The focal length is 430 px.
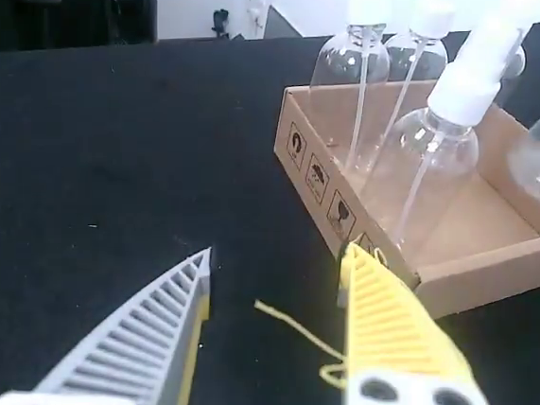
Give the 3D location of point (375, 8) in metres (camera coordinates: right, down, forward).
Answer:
(0.054, -0.100, 0.219)

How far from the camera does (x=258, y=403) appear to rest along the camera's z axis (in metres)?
0.192

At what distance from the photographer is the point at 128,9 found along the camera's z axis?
5.158ft

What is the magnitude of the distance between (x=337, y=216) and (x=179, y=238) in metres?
0.091

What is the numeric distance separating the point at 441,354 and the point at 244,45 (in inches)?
14.72

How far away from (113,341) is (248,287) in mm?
144

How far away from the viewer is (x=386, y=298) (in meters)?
0.107

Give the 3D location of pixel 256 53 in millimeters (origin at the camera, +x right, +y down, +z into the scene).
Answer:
(-13, -141, 403)

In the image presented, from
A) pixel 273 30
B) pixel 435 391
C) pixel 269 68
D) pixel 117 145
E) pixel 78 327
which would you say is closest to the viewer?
pixel 435 391

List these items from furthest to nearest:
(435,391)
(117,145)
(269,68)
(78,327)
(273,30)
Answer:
1. (273,30)
2. (269,68)
3. (117,145)
4. (78,327)
5. (435,391)

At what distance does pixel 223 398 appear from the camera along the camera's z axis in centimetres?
19.1

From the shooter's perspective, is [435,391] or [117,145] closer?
[435,391]

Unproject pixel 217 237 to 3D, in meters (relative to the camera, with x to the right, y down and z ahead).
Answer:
(-0.031, 0.020, 0.250)

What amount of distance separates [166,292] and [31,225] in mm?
166

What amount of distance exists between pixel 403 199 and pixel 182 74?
22.7cm

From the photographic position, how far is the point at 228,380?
7.72 inches

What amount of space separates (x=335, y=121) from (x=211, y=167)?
0.290ft

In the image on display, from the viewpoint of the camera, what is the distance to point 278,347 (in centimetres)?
21.1

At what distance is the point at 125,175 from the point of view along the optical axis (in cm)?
27.2

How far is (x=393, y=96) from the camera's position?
0.923ft

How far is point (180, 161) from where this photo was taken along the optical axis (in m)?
0.289

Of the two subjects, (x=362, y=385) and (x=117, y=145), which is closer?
(x=362, y=385)
